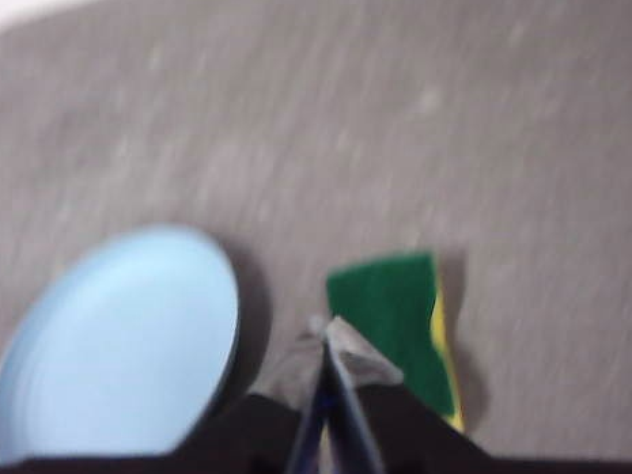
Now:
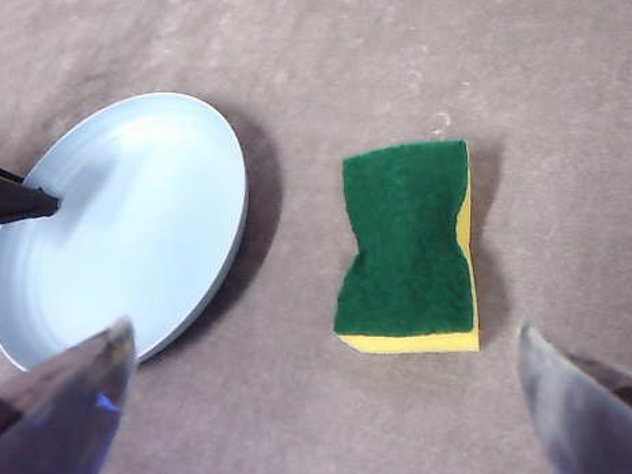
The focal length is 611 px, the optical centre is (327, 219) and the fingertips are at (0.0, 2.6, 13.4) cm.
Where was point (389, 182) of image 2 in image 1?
[368, 291]
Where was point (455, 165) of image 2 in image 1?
[425, 272]
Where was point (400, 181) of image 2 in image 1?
[378, 289]
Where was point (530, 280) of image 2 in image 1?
[504, 370]
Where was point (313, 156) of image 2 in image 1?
[298, 276]
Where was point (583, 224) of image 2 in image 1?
[543, 319]
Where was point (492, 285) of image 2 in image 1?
[471, 377]
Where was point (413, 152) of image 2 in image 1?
[387, 264]
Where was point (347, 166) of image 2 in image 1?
[330, 280]
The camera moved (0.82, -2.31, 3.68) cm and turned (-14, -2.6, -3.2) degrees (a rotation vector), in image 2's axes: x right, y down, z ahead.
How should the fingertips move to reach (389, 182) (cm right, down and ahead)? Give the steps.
Match in image 1: (368, 291)
Lens distortion: small
Corrected for the turn = (368, 291) rotated by (14, 2.6, 3.2) degrees = (396, 144)
Shift in y = 144 - 182 = -38 px
Pixels from centre = 144 - 219 = -75 px
Depth = (focal length × move down - pixels from centre × move ahead) / shift = (611 × (-2.31) - (-75) × 3.68) / (-38) = (-1411.41 - (-276)) / (-38) = -1135.41 / (-38) = 29.9 cm
Right of the camera = (x - centre x) × depth / focal length = (389 - 327) × 29.9 / 611 = 3.0 cm
Down from the camera = (y - centre y) × depth / focal length = (182 - 219) × 29.9 / 611 = -1.8 cm
Offset = (right, down, depth) - fingertips = (3.0, -1.8, 29.9) - (0.0, 2.6, 13.4) = (3.0, -4.4, 16.5) cm
Is that point where the fingertips would close? no
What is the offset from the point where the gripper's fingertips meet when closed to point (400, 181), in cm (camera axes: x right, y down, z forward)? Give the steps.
Match in image 1: (378, 289)
Lens distortion: small
Corrected for the turn = (378, 289) rotated by (14, 2.6, 3.2) degrees = (406, 143)
Shift in y = 143 - 181 = -38 px
Pixels from centre = 143 - 219 = -76 px
Depth = (focal length × move down - pixels from centre × move ahead) / shift = (611 × (-2.31) - (-76) × 3.68) / (-38) = (-1411.41 - (-279.68)) / (-38) = -1131.73 / (-38) = 29.8 cm
Right of the camera = (x - centre x) × depth / focal length = (400 - 327) × 29.8 / 611 = 3.6 cm
Down from the camera = (y - centre y) × depth / focal length = (181 - 219) × 29.8 / 611 = -1.9 cm
Offset = (right, down, depth) - fingertips = (3.6, -1.9, 29.8) - (0.0, 2.6, 13.4) = (3.6, -4.5, 16.4) cm
Is that point where the fingertips would close? no
